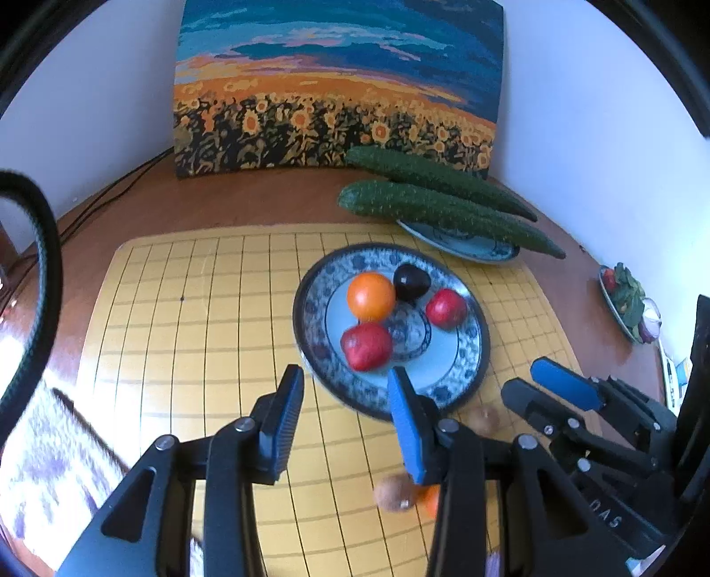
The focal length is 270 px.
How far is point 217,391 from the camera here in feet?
0.499

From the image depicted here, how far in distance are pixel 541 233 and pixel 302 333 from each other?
284mm

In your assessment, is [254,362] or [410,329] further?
[410,329]

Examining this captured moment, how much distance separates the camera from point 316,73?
0.252 metres

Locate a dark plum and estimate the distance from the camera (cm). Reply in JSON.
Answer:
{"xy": [411, 281], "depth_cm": 19.9}

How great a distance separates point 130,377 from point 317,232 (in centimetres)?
20.3

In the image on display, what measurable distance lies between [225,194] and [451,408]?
305 mm

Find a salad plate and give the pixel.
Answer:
(621, 302)

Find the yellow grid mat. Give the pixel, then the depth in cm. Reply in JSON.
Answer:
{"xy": [187, 337], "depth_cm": 16.8}

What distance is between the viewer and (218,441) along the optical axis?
69 millimetres

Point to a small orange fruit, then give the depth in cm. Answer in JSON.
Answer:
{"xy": [429, 500], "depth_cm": 12.4}

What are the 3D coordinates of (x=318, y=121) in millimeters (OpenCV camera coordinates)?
(-33, -232, 295)

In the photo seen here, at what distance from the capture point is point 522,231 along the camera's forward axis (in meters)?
0.236

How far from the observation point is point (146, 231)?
224mm

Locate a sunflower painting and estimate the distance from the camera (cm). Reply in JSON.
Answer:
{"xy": [337, 89], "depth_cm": 27.3}

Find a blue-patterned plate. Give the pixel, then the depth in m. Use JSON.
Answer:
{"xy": [462, 377], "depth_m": 0.176}

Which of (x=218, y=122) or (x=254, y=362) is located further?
(x=218, y=122)

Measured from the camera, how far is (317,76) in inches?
10.06

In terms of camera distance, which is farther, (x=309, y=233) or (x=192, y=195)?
(x=192, y=195)

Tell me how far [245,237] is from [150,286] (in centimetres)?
9.7

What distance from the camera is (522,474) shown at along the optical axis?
0.050 m

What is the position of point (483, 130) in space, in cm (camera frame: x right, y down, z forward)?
(23.4, -28.8, 34.8)

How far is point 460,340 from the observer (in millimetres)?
199
